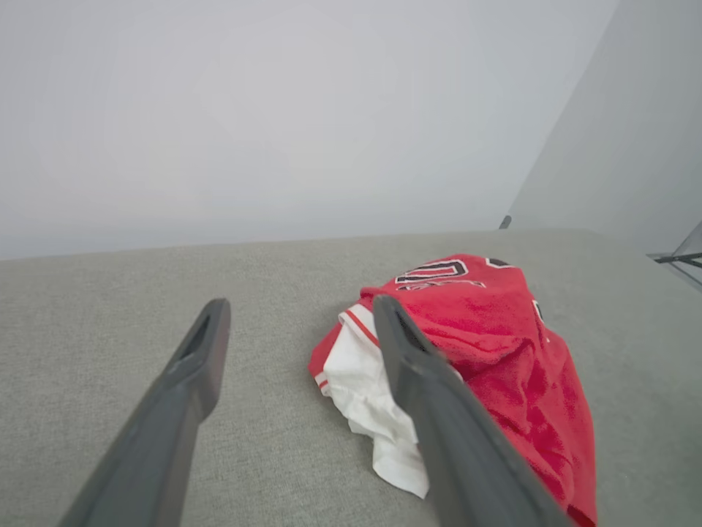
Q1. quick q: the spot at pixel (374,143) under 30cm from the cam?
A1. no

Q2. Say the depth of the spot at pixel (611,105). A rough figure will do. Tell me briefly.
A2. I'd estimate 85cm.

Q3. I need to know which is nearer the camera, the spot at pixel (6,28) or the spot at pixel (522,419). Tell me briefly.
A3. The spot at pixel (522,419).

